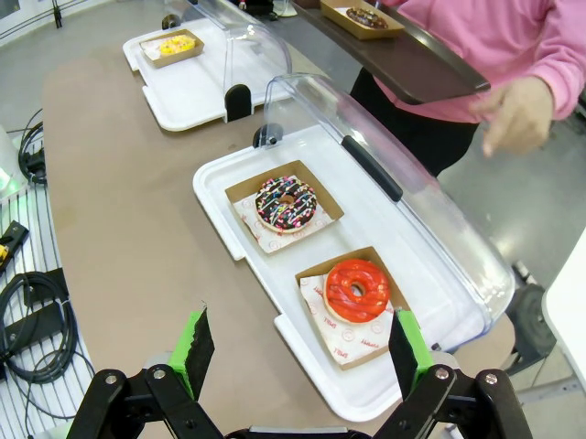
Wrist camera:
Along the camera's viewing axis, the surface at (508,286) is 30.2 centimetres out.
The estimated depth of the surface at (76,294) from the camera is 41.6 centimetres.
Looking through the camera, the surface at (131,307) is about 42.1 centimetres away.
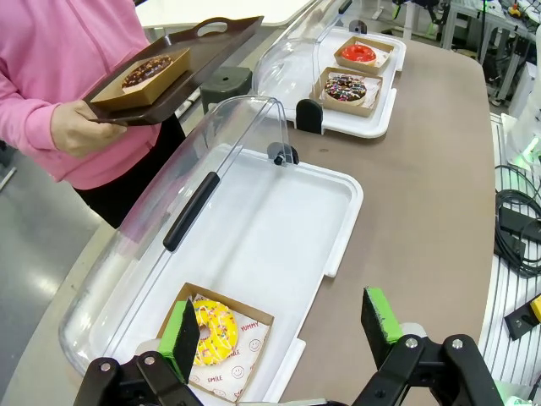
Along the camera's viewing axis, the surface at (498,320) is 47.8 centimetres out.
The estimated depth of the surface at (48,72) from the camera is 38.9 centimetres.
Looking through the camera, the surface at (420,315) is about 38.8 centimetres away.
